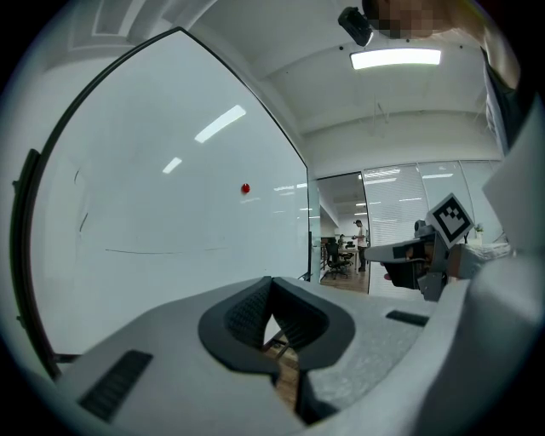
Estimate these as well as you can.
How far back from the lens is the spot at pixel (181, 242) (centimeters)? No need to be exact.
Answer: around 23 centimeters
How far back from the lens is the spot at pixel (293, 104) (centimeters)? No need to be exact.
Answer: around 197 centimeters
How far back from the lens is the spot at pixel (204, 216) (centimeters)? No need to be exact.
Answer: around 28 centimeters
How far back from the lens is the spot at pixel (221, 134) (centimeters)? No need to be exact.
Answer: around 33 centimeters
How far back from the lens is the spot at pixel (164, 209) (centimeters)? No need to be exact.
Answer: around 21 centimeters
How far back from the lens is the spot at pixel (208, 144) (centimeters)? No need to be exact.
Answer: around 29 centimeters
